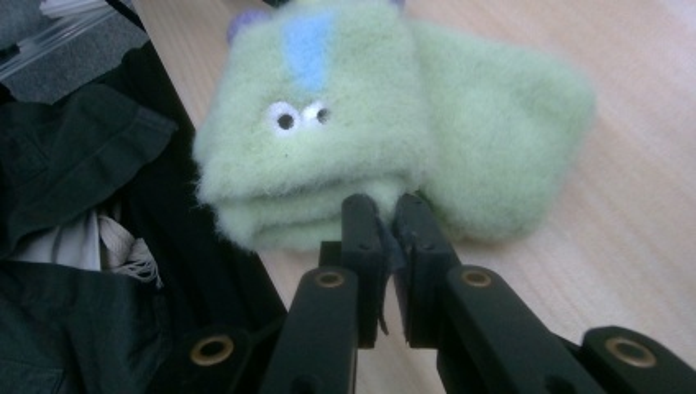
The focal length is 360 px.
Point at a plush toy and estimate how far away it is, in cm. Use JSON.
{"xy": [375, 104], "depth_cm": 12.0}
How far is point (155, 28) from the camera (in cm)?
17.5
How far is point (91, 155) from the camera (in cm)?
24.1
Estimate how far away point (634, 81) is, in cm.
13.1
